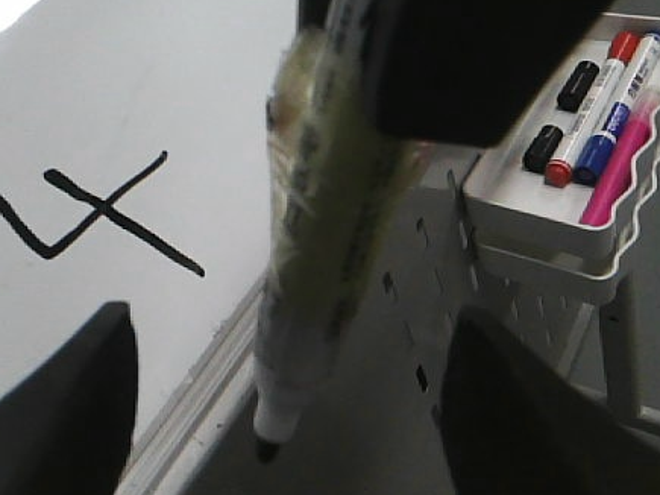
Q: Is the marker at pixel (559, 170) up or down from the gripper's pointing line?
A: Down
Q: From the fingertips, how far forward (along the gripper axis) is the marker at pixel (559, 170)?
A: About 32.5 centimetres
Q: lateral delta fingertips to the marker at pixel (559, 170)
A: 16.8 centimetres right
